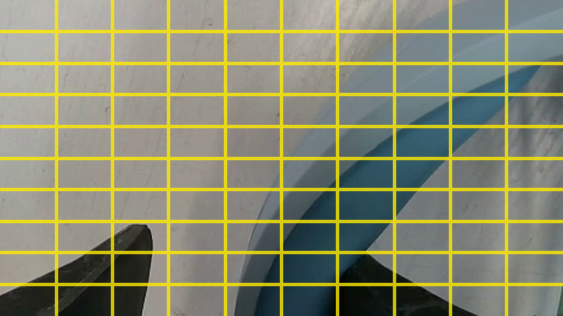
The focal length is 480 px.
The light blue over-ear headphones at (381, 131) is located 0.08 m from the end effector's fingertips.
